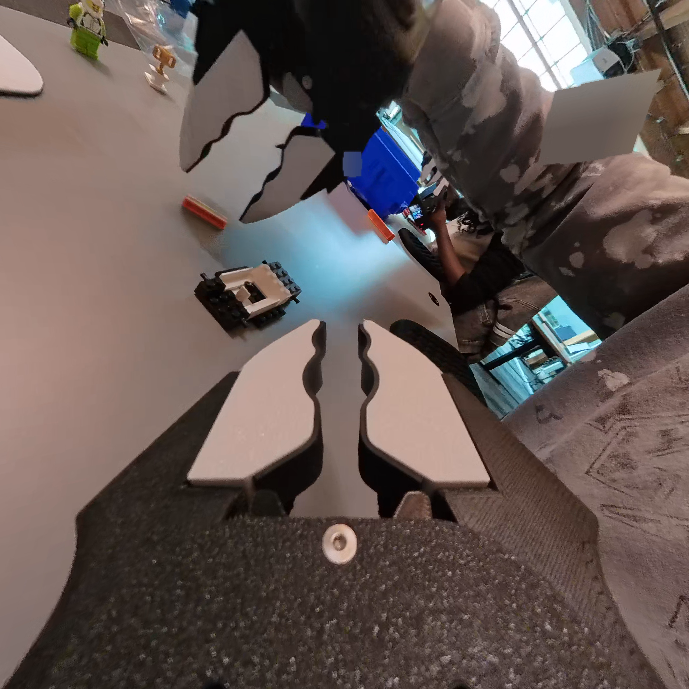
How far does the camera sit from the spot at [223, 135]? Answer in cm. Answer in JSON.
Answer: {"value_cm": 18.4}
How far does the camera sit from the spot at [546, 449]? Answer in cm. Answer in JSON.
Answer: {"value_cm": 28.2}
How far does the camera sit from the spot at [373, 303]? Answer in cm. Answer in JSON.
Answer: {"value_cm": 37.3}
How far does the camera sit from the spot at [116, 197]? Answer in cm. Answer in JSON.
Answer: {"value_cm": 18.2}
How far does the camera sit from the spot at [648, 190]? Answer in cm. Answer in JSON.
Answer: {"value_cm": 25.2}
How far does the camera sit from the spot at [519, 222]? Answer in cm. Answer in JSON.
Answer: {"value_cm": 30.4}
